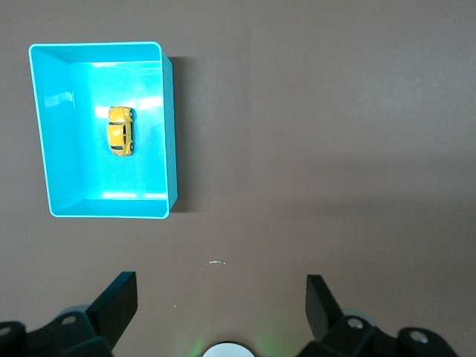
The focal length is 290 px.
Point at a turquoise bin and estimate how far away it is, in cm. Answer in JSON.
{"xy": [82, 79], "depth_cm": 61.2}
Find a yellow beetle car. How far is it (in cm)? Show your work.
Position in the image: (121, 115)
Endpoints: (120, 106), (120, 155)
Size in the image = 155 − 106 = 49 px
Physical size ≈ 10.2 cm
Distance from the camera = focal length × physical size / size in the image = 290 × 10.2 / 49 = 60.4 cm
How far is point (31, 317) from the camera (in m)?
0.732
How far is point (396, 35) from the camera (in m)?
0.567
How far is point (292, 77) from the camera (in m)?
0.591
